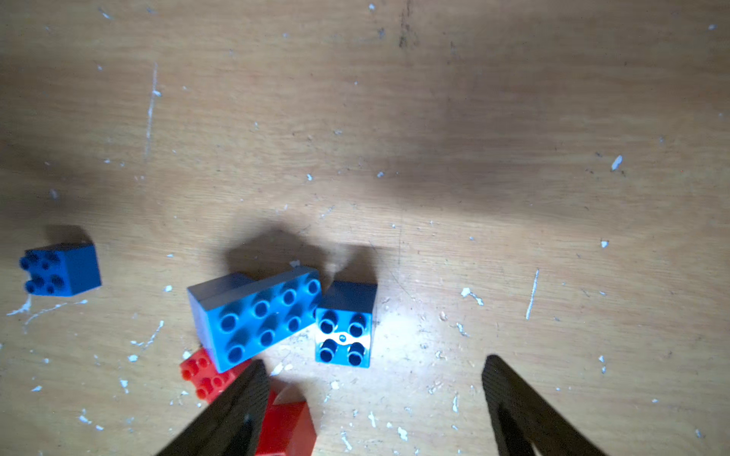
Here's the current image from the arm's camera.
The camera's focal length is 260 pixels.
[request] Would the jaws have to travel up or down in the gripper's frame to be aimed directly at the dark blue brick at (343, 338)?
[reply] down
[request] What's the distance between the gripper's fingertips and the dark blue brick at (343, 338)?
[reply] around 4.7 centimeters
